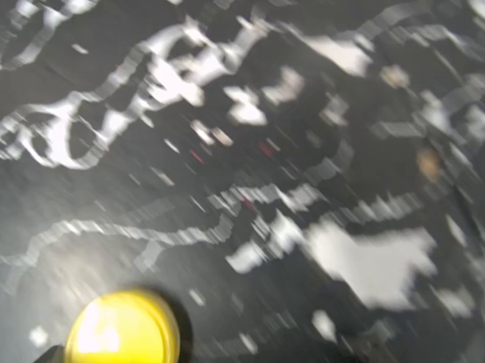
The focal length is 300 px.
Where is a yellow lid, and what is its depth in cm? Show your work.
Location: (123, 339)
Edge pixels: (64, 356), (178, 356)
Size in pixels = 178 - 64 = 114 px
Physical size: about 2.9 cm
Depth = focal length * physical size / size in pixels = 300 * 2.9 / 114 = 7.6 cm
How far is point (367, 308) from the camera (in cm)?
8.9
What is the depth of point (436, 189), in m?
0.096
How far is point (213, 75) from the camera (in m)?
0.105
